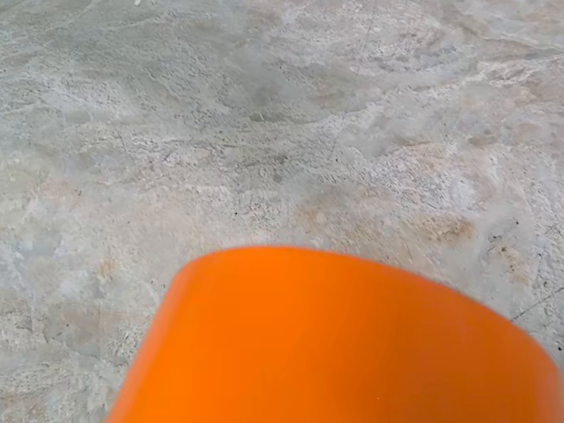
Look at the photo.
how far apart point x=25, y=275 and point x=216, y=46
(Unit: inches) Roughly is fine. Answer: 7in
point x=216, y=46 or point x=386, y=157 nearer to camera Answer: point x=386, y=157
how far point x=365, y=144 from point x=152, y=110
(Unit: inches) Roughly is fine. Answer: 5in
